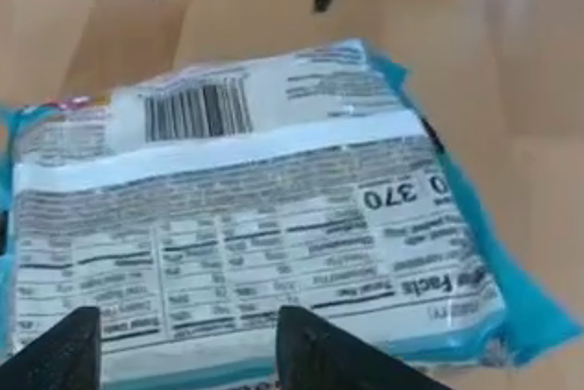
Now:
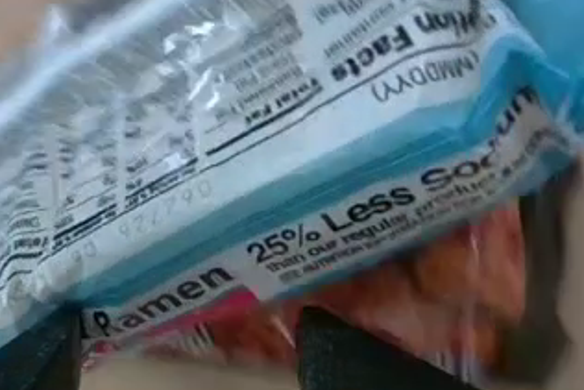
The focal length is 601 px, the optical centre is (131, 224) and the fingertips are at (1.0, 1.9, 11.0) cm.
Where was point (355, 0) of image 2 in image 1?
[412, 237]
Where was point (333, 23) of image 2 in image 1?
[397, 245]
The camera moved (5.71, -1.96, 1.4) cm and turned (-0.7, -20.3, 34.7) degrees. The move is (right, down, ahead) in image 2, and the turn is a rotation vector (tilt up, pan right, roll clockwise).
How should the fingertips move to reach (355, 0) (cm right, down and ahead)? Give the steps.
Match in image 1: (412, 237)
Lens distortion: small
With the camera's turn undone = (412, 237) rotated by (0.7, 20.3, -34.7) degrees = (661, -49)
Shift in x = 661 - 355 = 306 px
Pixels from centre = 661 - 131 = 530 px
Depth = (focal length * move right - pixels from centre * move ahead) / shift = (601 * 5.71 - 530 * 1.4) / 306 = (3431.71 - 742) / 306 = 2689.71 / 306 = 8.8 cm
Right of the camera = (x - centre x) * depth / focal length = (355 - 131) * 8.8 / 601 = 3.3 cm
Down from the camera = (y - centre y) * depth / focal length = (0 - 224) * 8.8 / 601 = -3.3 cm
From the fingertips = (right, down, depth) - fingertips = (3.3, -3.3, 8.8) - (1.0, 1.9, 11.0) = (2.3, -5.2, -2.2) cm
Between the fingers? no
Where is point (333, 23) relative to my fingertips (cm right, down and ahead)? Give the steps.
Match in image 1: (397, 245)
Lens distortion: small
With the camera's turn undone = (397, 245) rotated by (0.7, 20.3, -34.7) degrees = (648, -28)
Shift in x = 648 - 333 = 315 px
Pixels from centre = 648 - 131 = 517 px
Depth = (focal length * move right - pixels from centre * move ahead) / shift = (601 * 5.71 - 517 * 1.4) / 315 = (3431.71 - 723.8) / 315 = 2707.91 / 315 = 8.6 cm
Right of the camera = (x - centre x) * depth / focal length = (333 - 131) * 8.6 / 601 = 2.9 cm
Down from the camera = (y - centre y) * depth / focal length = (23 - 224) * 8.6 / 601 = -2.9 cm
From the fingertips = (right, down, depth) - fingertips = (2.9, -2.9, 8.6) - (1.0, 1.9, 11.0) = (1.9, -4.8, -2.4) cm
Between the fingers? no
